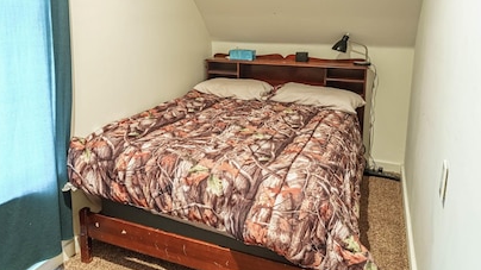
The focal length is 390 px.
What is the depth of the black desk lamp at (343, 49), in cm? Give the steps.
Edges: (335, 42), (371, 65)
Physical span ~ 36.1 cm
Span in pixels = sqrt((371 - 335)**2 + (65 - 42)**2) = 43 px
Distance from the camera = focal length * physical span / span in pixels = 390 * 36.1 / 43 = 327.4 cm
